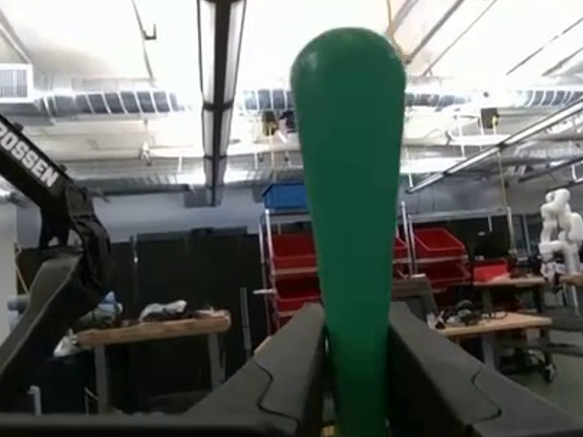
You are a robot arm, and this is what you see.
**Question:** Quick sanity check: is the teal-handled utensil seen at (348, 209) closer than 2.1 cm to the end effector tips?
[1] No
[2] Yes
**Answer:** 1

